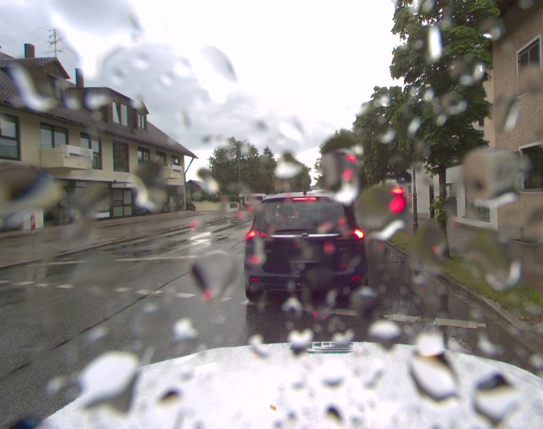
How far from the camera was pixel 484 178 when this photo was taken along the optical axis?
45.2 ft

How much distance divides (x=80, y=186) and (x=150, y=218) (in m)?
6.50

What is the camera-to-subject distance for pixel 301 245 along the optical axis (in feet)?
16.9

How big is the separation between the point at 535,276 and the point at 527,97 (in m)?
6.58

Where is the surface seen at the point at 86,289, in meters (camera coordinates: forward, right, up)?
(7.37, -3.23, -1.31)

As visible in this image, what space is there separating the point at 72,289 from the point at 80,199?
19556 millimetres

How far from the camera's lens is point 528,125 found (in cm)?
1026

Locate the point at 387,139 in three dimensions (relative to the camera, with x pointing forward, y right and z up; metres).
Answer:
(15.08, 4.81, 3.03)

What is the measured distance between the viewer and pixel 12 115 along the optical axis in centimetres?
1990

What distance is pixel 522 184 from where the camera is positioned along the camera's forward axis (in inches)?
425

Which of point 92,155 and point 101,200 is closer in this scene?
point 92,155

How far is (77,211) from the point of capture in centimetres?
2463

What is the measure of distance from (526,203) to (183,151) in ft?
108

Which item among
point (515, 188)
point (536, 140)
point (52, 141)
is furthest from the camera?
point (52, 141)

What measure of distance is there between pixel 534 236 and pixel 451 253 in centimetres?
348

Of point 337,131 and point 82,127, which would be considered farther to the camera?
point 337,131

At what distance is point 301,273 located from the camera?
200 inches

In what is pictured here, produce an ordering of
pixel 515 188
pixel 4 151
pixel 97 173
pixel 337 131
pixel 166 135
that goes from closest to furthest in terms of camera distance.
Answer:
1. pixel 515 188
2. pixel 4 151
3. pixel 97 173
4. pixel 166 135
5. pixel 337 131

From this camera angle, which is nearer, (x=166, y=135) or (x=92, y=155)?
(x=92, y=155)

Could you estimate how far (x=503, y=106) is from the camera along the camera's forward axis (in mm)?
11852

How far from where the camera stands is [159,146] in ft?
109

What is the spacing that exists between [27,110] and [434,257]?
20037 millimetres

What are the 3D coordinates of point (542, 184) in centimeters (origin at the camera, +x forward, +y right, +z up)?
(956, 736, 80)
